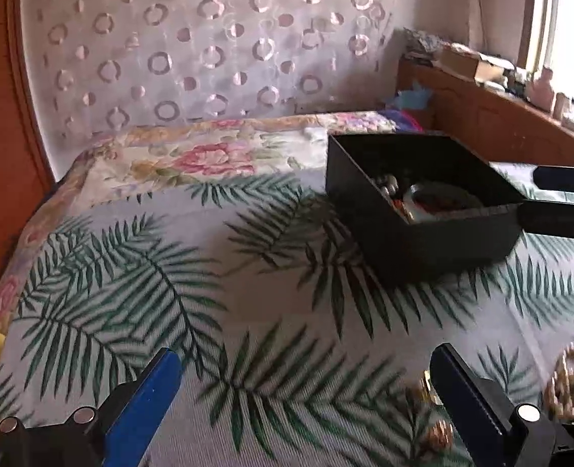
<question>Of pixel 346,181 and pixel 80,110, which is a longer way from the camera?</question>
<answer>Pixel 80,110.</answer>
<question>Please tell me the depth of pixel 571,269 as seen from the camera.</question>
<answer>199 mm.</answer>
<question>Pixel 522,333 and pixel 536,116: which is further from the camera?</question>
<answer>Pixel 536,116.</answer>
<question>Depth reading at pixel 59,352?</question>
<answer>152 mm.</answer>
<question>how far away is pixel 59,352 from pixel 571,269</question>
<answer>420 mm.</answer>
